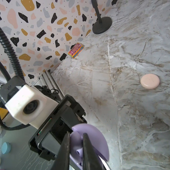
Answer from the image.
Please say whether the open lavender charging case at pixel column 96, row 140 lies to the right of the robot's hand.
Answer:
Yes.
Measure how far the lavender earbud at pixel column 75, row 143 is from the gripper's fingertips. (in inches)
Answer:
About 0.2 in.
